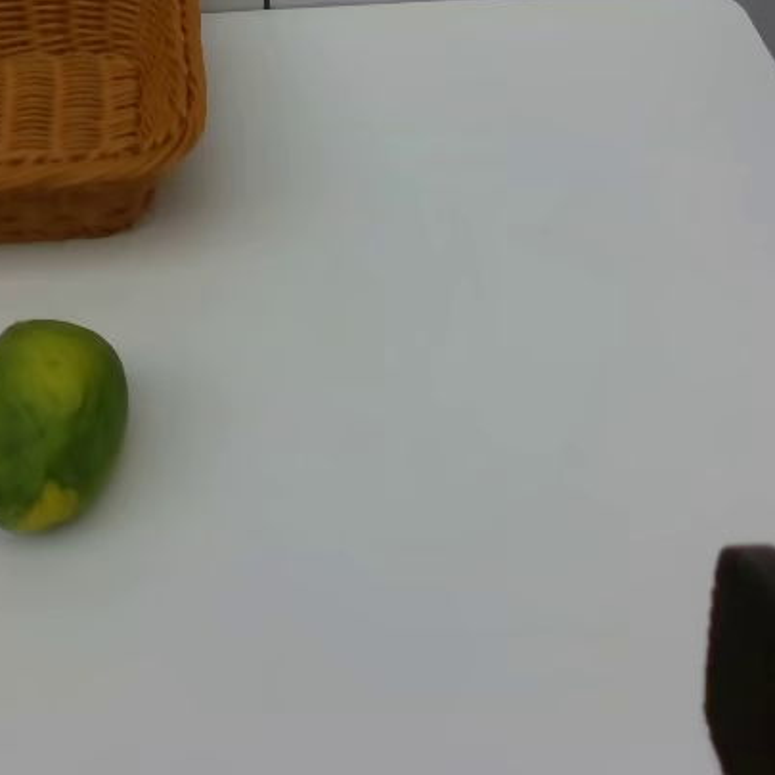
Along the gripper's pointing direction, how far is the fingertip plane from the green fruit? Report lengths in inches. A rough figure will do.
about 10 in
The green fruit - right of the hand or not? Yes or no?
no
